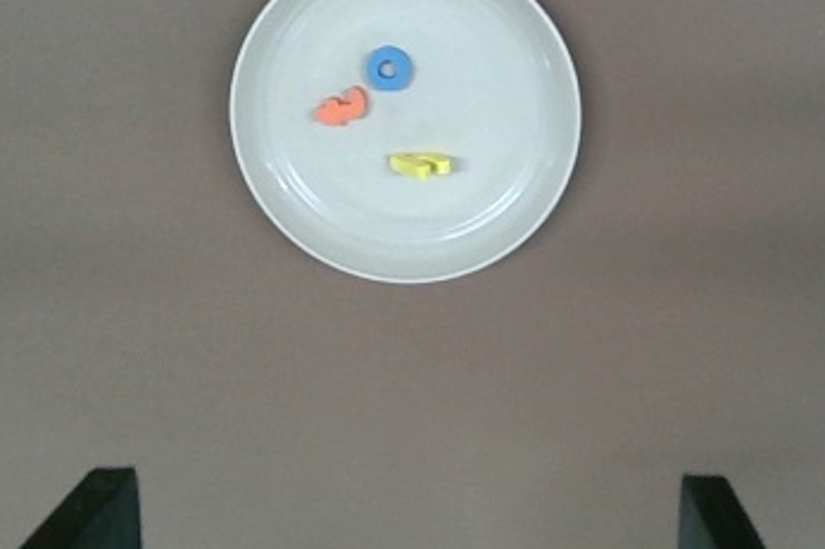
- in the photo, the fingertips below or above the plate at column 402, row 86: below
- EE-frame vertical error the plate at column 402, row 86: 59 mm up
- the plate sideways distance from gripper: 30 mm to the left
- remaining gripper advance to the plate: 380 mm
